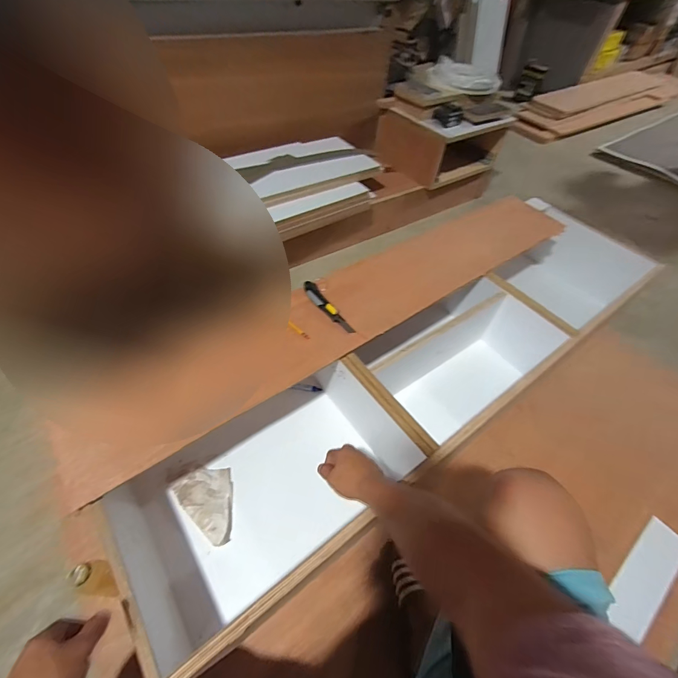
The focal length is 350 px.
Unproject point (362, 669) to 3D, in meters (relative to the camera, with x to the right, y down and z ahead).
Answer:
(0.043, 0.616, 0.652)

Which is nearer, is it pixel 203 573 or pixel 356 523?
pixel 356 523

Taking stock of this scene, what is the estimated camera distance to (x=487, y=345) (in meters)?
1.042

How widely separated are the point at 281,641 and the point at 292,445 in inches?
15.08

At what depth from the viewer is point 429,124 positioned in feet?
4.706

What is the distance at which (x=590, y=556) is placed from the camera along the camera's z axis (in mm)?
374

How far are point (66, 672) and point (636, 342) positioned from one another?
4.887 feet

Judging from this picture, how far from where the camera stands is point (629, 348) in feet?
3.651

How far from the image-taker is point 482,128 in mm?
1496

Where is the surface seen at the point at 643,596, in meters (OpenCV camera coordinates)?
(0.676, 0.571, 0.776)

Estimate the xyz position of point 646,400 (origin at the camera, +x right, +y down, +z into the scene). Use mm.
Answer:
(933, 188, 1061)

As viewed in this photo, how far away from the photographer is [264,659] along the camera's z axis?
0.634 m

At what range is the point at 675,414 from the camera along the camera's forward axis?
1043mm

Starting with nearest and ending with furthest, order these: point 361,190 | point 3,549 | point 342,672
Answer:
point 342,672 < point 3,549 < point 361,190

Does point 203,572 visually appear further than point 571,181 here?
No

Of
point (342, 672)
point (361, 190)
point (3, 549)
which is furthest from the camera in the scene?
point (361, 190)

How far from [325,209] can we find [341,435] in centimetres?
80.9

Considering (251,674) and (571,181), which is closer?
(251,674)

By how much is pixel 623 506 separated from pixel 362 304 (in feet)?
2.801

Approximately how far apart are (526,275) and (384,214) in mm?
650

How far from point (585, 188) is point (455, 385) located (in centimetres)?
182.9

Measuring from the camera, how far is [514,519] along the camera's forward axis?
0.389m

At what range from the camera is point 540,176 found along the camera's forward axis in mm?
2171
